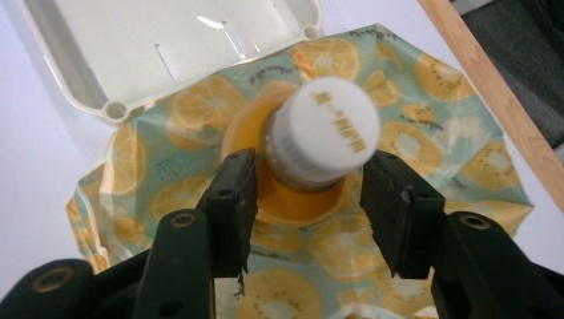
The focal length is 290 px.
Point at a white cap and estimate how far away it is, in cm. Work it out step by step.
Pixel: (322, 137)
Opposite edges: (284, 173), (365, 92)
Apparent span = sqrt((365 - 284)^2 + (173 - 92)^2) = 115 px
Actual span: about 3.3 cm
Distance from the camera = focal length * actual span / apparent span = 290 * 3.3 / 115 = 8.3 cm
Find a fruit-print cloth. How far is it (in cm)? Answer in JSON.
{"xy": [318, 277], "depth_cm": 16.6}
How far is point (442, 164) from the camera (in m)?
0.196
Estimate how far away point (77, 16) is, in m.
0.233
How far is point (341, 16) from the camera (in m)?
0.300
